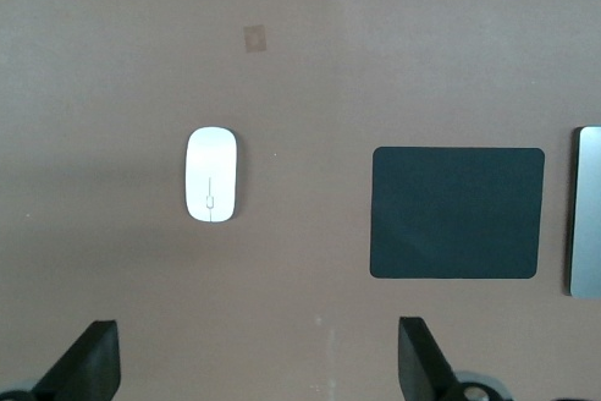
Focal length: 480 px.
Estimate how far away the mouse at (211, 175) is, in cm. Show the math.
Actual size ≈ 11.3 cm
Opposite edges: (211, 126), (211, 221)
Size in the image = 221 - 126 = 95 px
Depth = focal length * actual size / size in the image = 480 * 11.3 / 95 = 57.1 cm
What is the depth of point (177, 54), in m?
0.543
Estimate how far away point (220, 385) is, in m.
0.597
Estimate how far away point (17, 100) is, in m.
0.549
